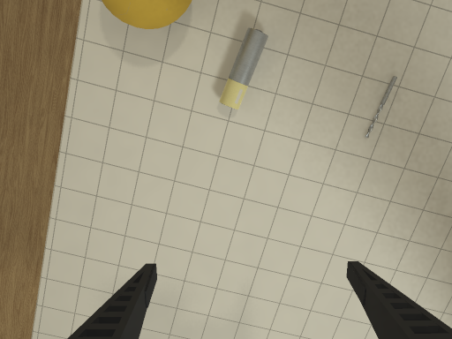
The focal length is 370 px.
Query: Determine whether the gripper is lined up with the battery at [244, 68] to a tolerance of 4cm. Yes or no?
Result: no
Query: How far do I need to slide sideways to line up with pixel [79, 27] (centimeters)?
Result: Roughly 13.6cm left.
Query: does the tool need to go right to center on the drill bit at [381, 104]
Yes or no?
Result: yes
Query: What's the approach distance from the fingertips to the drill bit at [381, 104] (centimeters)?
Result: Around 18.5cm to go.
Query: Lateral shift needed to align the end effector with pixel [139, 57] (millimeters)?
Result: For pixel [139, 57]: 86mm left.
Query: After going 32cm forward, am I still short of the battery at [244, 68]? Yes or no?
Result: no
